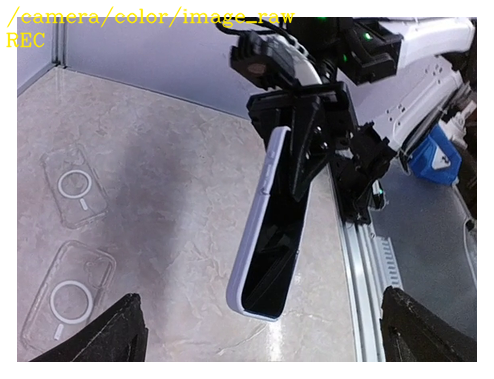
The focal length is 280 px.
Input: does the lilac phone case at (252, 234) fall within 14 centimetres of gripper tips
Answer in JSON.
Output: {"estimate": true}
